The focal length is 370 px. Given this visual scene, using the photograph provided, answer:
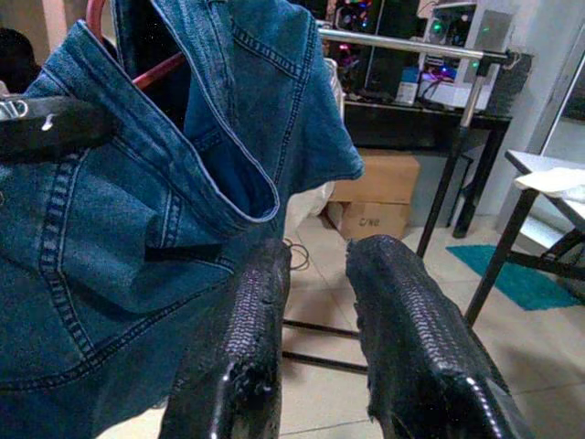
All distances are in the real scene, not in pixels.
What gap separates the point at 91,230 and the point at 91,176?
31 millimetres

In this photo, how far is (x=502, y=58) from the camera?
820 millimetres

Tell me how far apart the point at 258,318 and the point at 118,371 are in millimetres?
274

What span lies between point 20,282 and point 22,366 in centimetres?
7.1

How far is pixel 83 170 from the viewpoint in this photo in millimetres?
211

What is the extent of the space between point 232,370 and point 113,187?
193mm

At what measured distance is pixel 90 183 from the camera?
21.4cm

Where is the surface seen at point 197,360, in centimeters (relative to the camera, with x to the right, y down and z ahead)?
(-1.6, 2.4, 6.1)

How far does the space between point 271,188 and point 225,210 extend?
0.041m

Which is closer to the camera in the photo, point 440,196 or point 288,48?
point 288,48

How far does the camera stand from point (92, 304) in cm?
24.6

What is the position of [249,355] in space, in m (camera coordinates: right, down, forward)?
(-0.007, 0.023, 0.060)

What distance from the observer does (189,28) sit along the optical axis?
0.229 metres

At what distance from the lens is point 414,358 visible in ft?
0.205

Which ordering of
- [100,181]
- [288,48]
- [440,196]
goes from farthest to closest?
[440,196]
[288,48]
[100,181]

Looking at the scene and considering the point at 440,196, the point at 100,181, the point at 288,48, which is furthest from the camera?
the point at 440,196

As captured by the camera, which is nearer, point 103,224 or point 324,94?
point 103,224

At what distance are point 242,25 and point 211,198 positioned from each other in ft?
0.491

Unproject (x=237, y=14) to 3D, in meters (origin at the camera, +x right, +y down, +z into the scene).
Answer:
(-0.041, -0.149, 0.276)

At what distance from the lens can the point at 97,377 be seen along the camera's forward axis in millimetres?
274

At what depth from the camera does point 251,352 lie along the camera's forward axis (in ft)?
0.199

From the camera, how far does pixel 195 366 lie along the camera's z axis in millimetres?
61

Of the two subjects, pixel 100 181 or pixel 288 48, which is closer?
pixel 100 181
